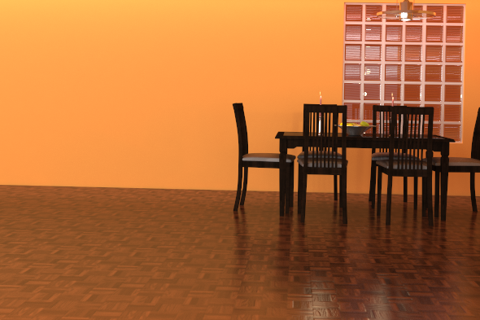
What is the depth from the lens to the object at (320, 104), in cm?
534.7
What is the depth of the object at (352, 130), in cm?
542.1
